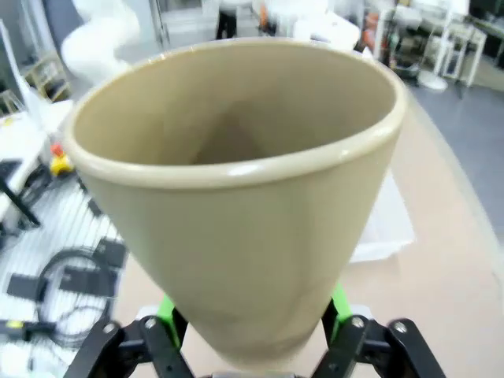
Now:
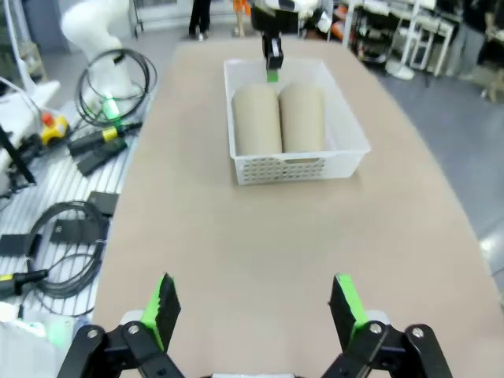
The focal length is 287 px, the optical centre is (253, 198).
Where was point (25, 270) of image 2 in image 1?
[35, 319]
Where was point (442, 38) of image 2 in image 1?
[476, 45]
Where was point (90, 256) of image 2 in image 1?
[100, 311]
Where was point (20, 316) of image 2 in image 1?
[30, 369]
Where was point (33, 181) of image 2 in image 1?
[39, 223]
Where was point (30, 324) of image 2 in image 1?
[40, 373]
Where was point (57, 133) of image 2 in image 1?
[66, 165]
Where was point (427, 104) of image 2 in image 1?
[460, 117]
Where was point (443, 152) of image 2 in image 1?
[476, 171]
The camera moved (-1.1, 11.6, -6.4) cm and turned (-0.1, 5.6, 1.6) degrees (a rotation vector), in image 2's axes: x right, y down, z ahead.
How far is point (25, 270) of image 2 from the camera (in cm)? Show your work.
Same point in image 1: (35, 319)
Lens distortion: too large to triangulate
Estimated depth ≈ 47.4 cm
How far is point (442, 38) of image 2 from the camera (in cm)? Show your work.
Same point in image 1: (476, 45)
Lens distortion: too large to triangulate
Estimated depth ≈ 250.7 cm
